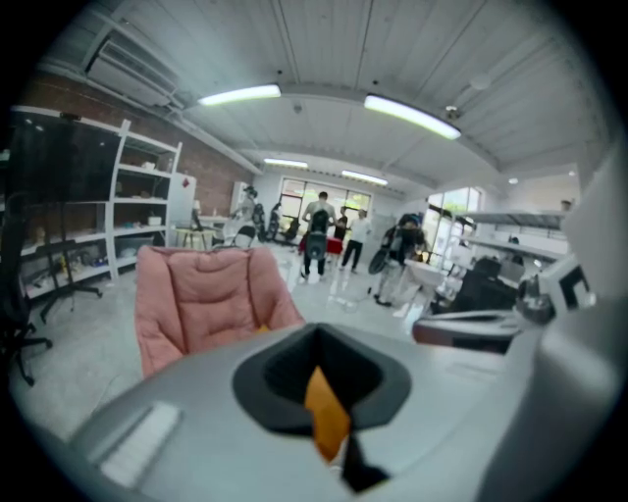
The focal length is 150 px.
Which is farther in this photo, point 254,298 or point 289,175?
point 289,175

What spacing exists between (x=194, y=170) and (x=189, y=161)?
241 millimetres

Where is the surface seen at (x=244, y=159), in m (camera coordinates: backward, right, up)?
(-3.586, -2.035, 2.689)

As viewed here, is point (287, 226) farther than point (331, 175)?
Yes

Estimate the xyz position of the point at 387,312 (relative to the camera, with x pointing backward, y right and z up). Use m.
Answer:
(-2.011, 1.074, -0.901)

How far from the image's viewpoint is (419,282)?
2084 mm

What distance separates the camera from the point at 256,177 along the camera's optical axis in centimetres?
463.9

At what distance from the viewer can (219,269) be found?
0.591 m

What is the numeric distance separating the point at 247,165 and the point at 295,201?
76.62 inches

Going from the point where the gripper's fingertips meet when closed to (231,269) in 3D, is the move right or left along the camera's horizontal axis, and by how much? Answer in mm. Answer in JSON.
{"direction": "left", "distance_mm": 404}

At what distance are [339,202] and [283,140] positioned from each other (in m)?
2.558

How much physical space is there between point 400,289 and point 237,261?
2.290 m

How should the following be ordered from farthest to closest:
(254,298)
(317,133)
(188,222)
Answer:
(317,133), (188,222), (254,298)

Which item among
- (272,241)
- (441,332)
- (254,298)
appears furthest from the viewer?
(272,241)

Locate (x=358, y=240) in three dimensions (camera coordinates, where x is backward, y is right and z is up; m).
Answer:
(-3.619, 1.078, 0.302)

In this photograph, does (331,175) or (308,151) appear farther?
(331,175)

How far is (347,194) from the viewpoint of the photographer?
466.9cm

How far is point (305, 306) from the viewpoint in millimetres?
1861

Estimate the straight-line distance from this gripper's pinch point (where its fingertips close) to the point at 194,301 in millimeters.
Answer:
654

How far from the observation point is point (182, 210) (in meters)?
2.013

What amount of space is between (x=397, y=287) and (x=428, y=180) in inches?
121.74

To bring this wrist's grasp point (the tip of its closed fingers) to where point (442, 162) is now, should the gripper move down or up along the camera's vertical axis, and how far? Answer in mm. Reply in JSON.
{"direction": "up", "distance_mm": 1875}

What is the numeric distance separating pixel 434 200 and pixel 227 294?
667.5 centimetres

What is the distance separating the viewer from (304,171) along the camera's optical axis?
4515 millimetres

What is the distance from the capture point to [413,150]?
7.141 ft

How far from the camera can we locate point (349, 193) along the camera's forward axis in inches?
183.32

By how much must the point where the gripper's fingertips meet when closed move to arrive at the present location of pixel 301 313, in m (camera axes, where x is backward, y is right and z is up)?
(-1.584, -0.176, -0.677)
